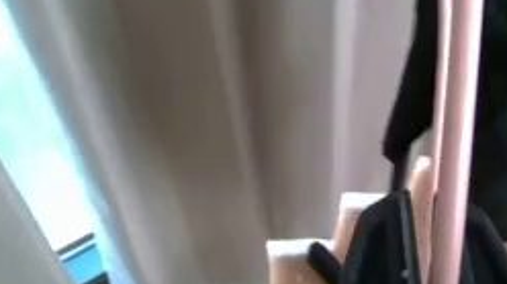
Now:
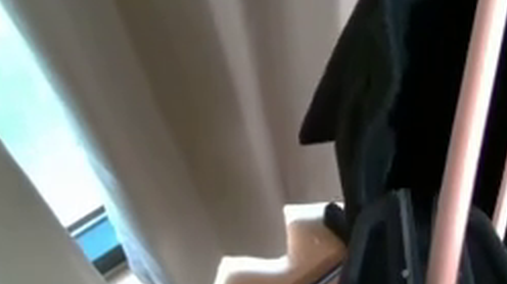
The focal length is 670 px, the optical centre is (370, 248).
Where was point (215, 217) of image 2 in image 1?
[201, 248]
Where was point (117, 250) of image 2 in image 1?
[102, 277]
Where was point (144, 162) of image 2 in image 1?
[139, 194]
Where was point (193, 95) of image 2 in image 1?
[191, 131]
